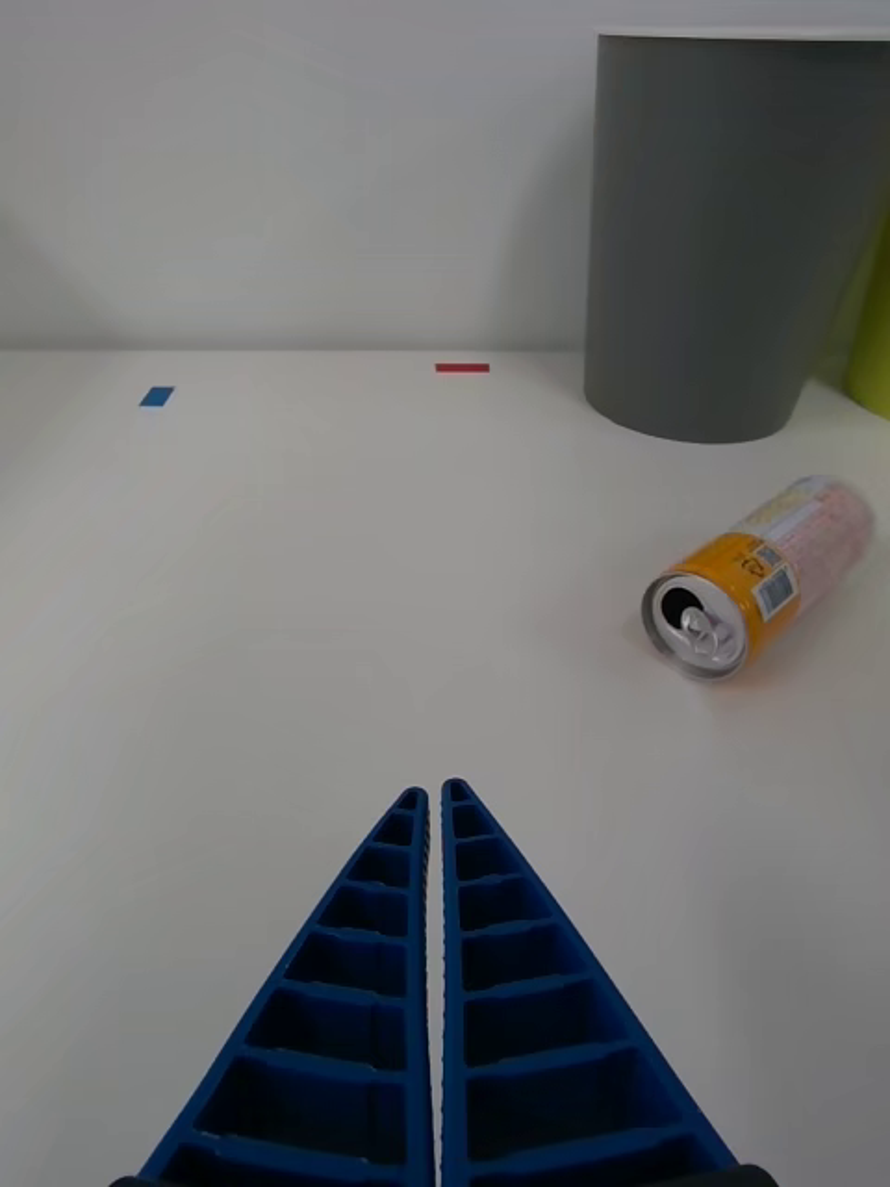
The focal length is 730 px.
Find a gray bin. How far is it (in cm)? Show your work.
Pixel: (724, 225)
Opposite edges: (730, 440), (746, 41)
Apparent span = sqrt((746 - 730)^2 + (440 - 41)^2) = 399 px
True span: about 22.8 cm
Depth = focal length * true span / apparent span = 730 * 22.8 / 399 = 41.7 cm
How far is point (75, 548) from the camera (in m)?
0.405
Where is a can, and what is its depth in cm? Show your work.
Pixel: (722, 607)
Opposite edges: (731, 530), (792, 621)
Apparent span = sqrt((792 - 731)^2 + (621 - 530)^2) = 110 px
True span: about 4.8 cm
Depth = focal length * true span / apparent span = 730 * 4.8 / 110 = 31.9 cm
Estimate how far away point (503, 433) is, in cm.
52.1
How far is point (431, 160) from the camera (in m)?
0.564
